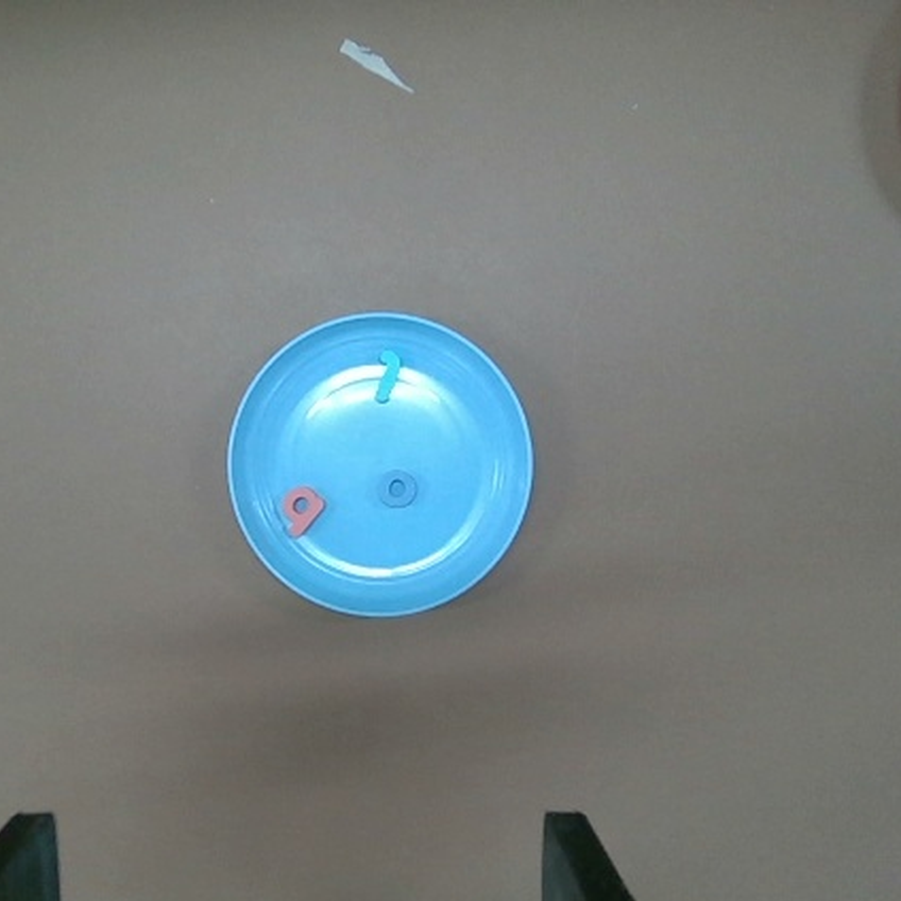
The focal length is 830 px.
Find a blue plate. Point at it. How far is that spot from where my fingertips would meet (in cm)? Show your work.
Where the fingertips would meet: pixel (303, 830), depth ≈ 16.4 cm
Blue plate: pixel (379, 462), depth ≈ 55.3 cm
Forward = object depth − fingertip depth = 55.3 − 16.4 = 38.9 cm
Right of the fingertips ≈ 2.6 cm
Down from the fingertips ≈ -10.0 cm
Total distance = √(forward² + right² + down²) = √(38.9² + 2.6² + (-10.0)²) = 40.2 cm
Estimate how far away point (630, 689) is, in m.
0.57
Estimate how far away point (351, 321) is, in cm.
52.7
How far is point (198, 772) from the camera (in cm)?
58.8
